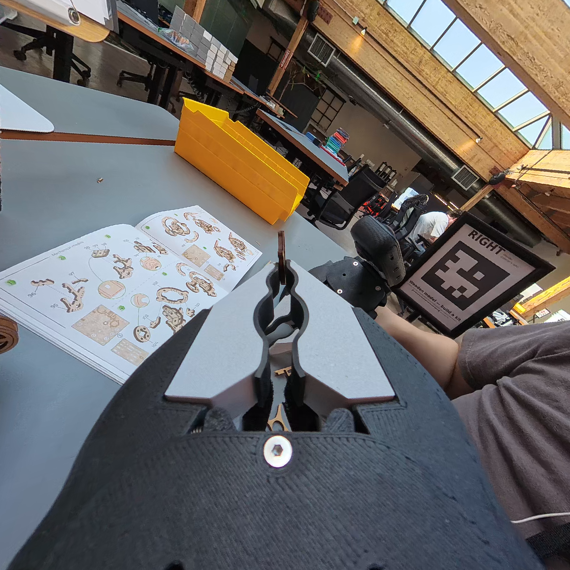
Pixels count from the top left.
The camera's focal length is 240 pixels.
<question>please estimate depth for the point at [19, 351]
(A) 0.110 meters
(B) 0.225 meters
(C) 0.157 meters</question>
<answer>C</answer>
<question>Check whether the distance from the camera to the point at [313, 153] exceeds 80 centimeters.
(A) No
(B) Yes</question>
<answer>B</answer>
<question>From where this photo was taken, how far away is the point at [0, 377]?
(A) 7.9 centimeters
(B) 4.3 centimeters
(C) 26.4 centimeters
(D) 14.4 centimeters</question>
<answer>D</answer>
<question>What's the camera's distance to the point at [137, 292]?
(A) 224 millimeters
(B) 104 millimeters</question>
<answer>A</answer>
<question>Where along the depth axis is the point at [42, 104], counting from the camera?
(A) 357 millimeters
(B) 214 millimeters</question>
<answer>A</answer>
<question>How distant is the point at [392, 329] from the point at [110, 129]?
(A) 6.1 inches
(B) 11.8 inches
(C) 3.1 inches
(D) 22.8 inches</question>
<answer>D</answer>
